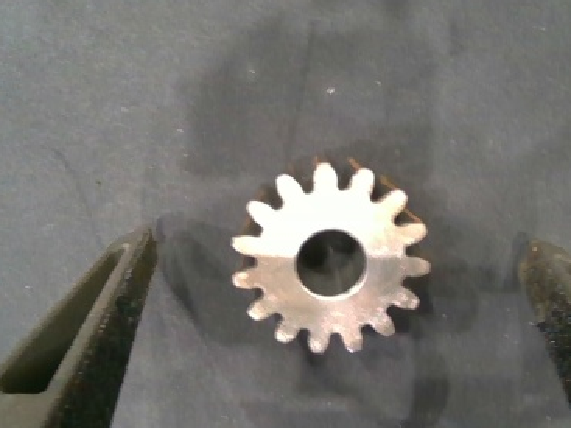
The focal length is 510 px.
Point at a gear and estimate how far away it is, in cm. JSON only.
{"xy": [329, 223], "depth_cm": 10.8}
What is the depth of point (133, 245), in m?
0.114
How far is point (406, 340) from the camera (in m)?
0.141
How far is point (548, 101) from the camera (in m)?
0.122
